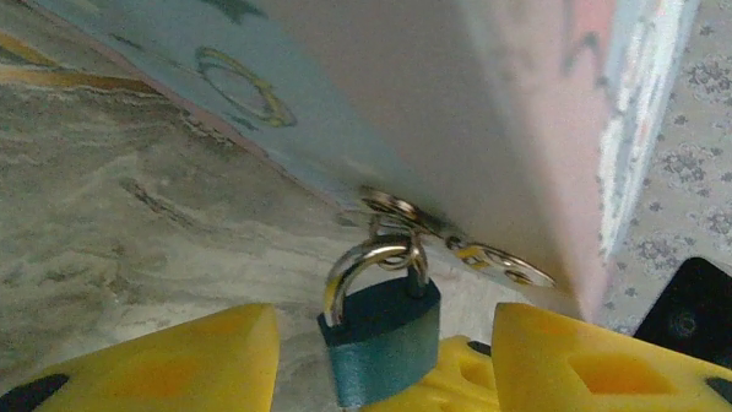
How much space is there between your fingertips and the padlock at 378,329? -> around 0.005 meters
